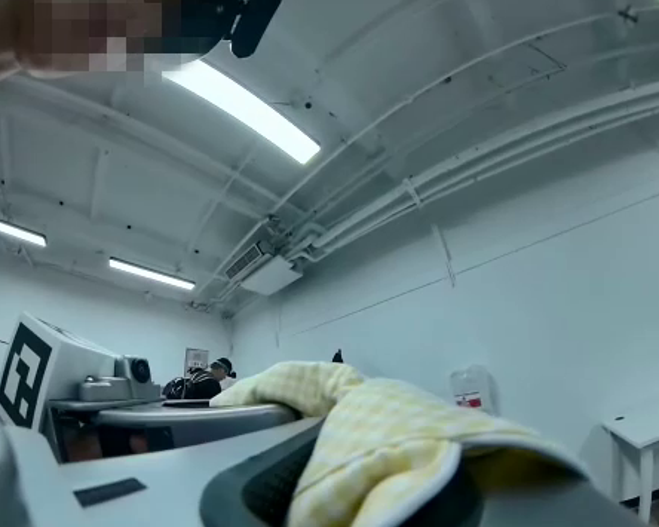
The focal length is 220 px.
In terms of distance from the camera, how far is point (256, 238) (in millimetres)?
3018

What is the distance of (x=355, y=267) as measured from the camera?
2575 mm

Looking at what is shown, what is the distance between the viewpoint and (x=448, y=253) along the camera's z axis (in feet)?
6.029

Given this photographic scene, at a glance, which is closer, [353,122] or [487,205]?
[487,205]

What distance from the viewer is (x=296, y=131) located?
137.9cm

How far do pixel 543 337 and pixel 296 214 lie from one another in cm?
274.1

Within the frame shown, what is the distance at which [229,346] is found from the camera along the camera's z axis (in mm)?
4120

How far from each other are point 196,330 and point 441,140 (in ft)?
15.716

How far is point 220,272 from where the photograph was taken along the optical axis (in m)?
3.361

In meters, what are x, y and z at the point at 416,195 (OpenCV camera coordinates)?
(0.694, -0.573, 1.733)

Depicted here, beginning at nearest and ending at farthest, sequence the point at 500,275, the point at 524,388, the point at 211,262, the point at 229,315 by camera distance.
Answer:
the point at 524,388
the point at 500,275
the point at 211,262
the point at 229,315

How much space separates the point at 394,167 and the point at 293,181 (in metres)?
1.138

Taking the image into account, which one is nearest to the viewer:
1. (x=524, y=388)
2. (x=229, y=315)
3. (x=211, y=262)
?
(x=524, y=388)

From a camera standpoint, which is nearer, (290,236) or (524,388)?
(524,388)

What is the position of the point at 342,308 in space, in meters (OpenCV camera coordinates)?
(0.140, 0.504, 2.487)

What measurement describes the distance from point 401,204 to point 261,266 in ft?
5.893

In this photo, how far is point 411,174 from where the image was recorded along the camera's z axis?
7.836ft

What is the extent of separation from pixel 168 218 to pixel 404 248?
2917 millimetres

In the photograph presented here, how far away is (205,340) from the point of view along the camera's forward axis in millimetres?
3852

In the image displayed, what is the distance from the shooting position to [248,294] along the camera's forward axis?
13.131 feet

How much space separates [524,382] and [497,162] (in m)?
1.633

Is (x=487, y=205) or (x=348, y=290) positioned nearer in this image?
(x=487, y=205)

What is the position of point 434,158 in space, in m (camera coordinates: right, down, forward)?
(1.098, -1.176, 2.207)
